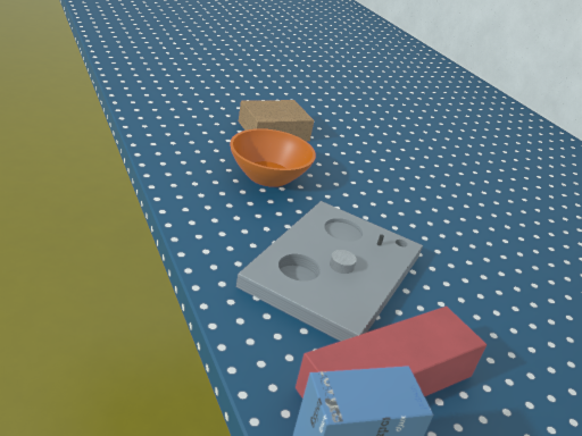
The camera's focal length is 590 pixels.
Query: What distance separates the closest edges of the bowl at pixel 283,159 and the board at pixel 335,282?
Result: About 4.3 cm.
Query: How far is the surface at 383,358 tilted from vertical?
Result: About 90°.
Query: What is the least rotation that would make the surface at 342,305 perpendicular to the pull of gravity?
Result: About 0°.
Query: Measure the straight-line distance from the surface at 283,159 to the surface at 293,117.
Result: About 8.7 cm.
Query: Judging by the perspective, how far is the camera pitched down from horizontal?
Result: About 33°.
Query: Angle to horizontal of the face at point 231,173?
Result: About 0°.
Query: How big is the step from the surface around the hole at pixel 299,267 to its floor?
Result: About 1.4 cm.
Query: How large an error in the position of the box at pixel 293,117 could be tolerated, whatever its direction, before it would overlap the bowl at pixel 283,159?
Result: About 3.2 cm.
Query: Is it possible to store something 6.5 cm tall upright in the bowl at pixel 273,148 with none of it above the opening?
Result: No.
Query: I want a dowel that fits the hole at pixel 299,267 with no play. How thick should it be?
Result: About 4.0 cm.
